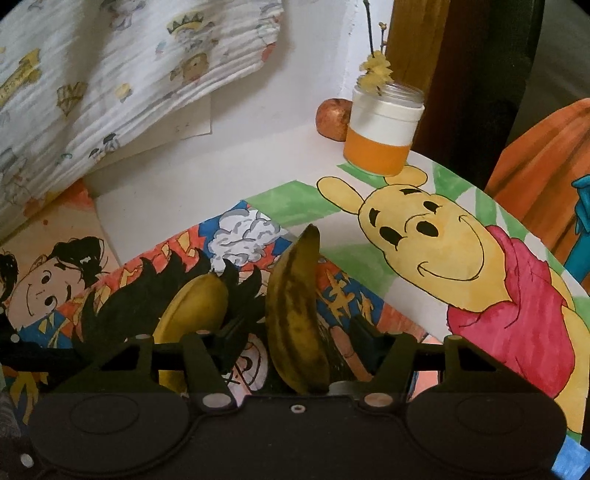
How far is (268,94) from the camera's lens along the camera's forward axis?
313mm

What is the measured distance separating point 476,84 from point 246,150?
1.466ft

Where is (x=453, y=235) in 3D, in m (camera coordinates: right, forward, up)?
(0.154, 0.243, 0.019)

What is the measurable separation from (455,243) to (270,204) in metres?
0.181

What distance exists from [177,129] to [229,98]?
0.236 feet

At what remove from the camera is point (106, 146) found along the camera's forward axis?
202mm

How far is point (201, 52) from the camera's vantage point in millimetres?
200

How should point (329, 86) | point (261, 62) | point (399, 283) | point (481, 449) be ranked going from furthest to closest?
point (329, 86) > point (261, 62) > point (399, 283) > point (481, 449)

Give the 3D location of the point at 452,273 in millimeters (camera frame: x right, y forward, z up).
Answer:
(133, 211, -17)

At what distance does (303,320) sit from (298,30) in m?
0.343

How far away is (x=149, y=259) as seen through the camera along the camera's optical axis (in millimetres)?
193

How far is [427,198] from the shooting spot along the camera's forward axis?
28.3cm

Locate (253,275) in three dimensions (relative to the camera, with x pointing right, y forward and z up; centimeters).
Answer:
(-3.1, 19.4, -1.5)

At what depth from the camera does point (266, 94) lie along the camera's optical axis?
312 mm

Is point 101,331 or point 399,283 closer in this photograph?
point 101,331

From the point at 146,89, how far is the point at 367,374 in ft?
0.946

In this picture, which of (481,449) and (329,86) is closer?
(481,449)

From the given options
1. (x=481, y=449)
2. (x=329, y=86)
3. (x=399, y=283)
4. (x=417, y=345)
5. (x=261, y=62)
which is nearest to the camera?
(x=481, y=449)

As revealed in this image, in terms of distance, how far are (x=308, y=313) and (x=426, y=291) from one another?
0.101 meters

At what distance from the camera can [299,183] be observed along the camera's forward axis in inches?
10.98

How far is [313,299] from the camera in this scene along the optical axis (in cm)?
16.1

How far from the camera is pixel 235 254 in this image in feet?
0.675
